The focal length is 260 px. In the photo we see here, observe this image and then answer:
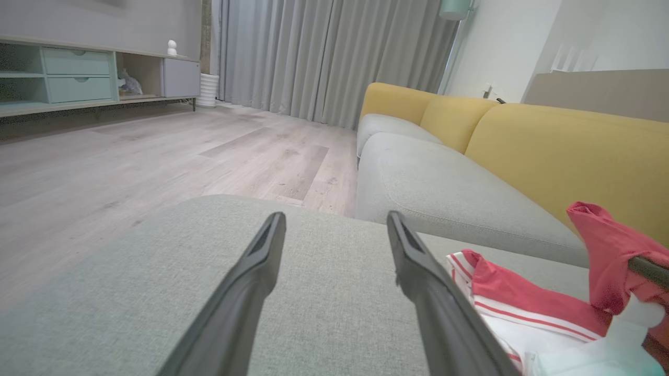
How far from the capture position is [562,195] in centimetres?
79.7

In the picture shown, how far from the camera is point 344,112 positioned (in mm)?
3506

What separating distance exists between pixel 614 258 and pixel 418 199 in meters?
0.430

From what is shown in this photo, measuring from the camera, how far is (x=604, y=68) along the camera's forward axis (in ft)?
4.304

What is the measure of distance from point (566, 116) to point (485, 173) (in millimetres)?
339

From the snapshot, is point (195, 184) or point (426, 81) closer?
point (195, 184)

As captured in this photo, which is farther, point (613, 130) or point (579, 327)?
point (613, 130)

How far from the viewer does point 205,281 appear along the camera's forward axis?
0.241m

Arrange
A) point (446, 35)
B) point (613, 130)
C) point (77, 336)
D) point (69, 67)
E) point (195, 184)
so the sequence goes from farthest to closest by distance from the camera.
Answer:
point (446, 35)
point (69, 67)
point (195, 184)
point (613, 130)
point (77, 336)

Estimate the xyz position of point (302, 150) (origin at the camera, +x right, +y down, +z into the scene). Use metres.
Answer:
(-0.259, -0.395, 2.081)

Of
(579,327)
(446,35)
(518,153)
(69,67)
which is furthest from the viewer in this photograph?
(446,35)

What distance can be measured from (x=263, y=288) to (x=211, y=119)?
2.726 metres

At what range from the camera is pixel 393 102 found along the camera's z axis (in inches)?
106.89

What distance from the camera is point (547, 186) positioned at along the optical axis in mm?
866

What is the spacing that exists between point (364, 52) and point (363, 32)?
0.729ft

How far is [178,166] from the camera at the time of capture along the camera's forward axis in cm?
132.8

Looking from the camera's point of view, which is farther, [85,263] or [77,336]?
[85,263]

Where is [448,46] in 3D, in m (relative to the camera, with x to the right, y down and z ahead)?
(1.412, -1.896, 3.099)

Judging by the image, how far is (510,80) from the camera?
68.28 inches

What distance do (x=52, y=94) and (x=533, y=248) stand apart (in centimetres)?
221.5

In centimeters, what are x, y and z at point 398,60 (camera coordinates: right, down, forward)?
(81.0, -176.2, 320.3)

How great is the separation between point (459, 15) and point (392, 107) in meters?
1.155

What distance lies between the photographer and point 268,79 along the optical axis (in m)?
3.418
